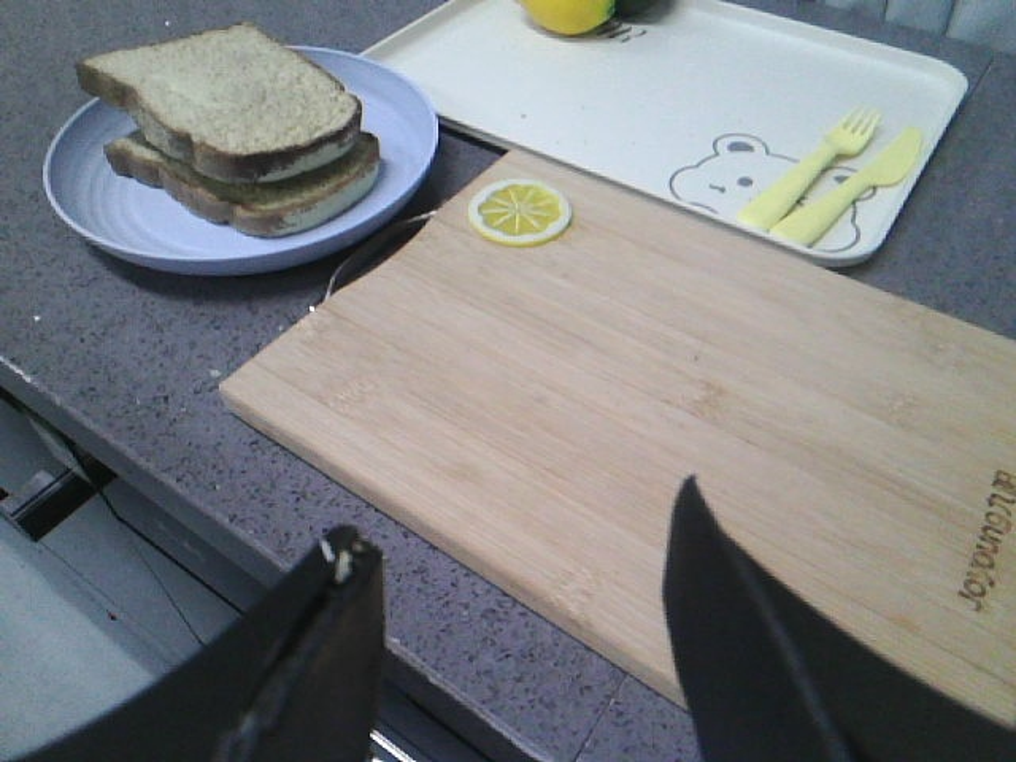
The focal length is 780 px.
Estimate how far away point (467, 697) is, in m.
0.279
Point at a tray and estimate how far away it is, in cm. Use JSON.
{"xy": [689, 107], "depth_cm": 55.1}
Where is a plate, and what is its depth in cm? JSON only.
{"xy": [129, 218], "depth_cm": 45.7}
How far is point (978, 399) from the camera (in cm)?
35.1
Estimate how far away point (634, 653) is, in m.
0.275
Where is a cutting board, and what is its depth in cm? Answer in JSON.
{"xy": [519, 400], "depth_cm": 35.0}
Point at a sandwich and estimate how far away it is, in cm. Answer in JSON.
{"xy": [251, 138], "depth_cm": 42.0}
